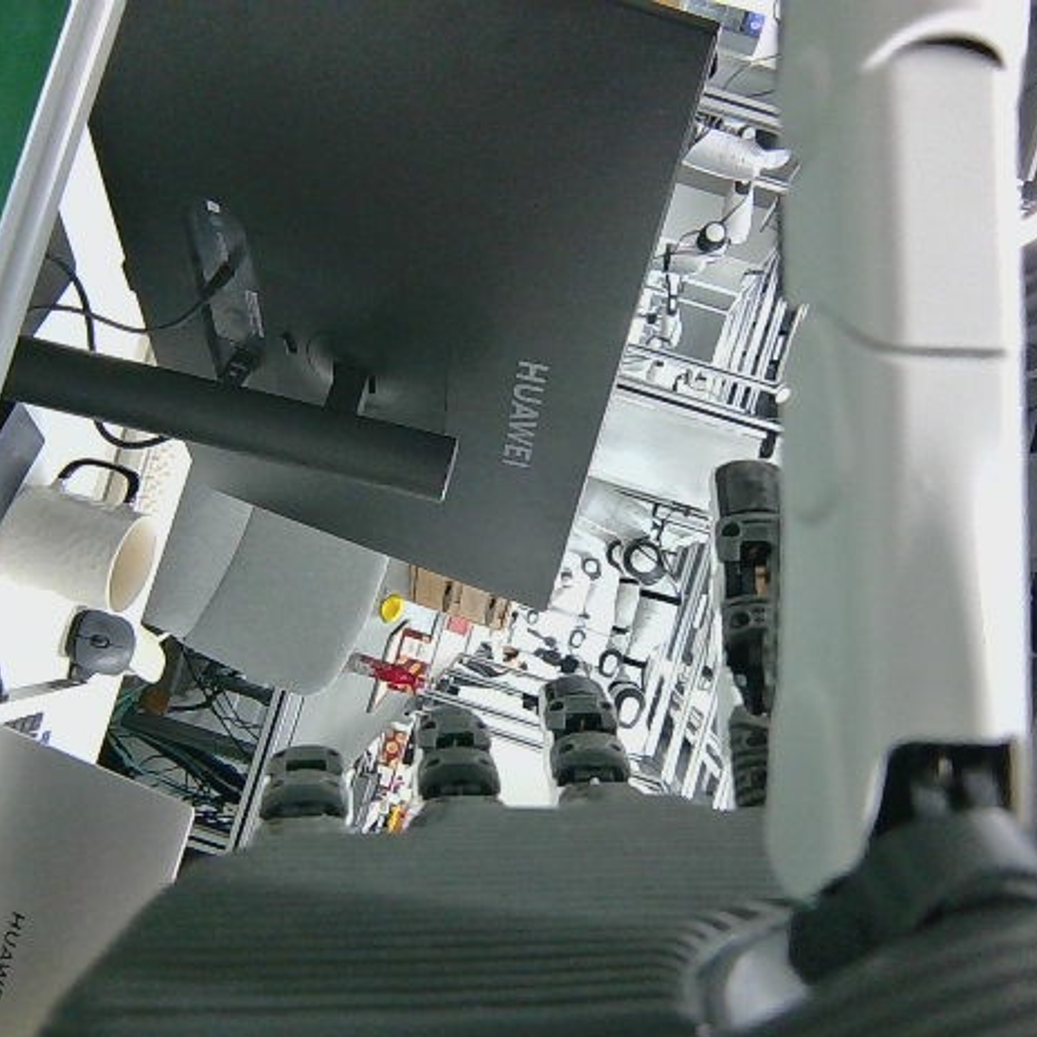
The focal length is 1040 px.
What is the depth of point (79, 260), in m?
0.761
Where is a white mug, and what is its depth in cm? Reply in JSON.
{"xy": [86, 548], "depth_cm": 78.6}
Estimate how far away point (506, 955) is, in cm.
10.7
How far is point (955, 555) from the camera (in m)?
0.086
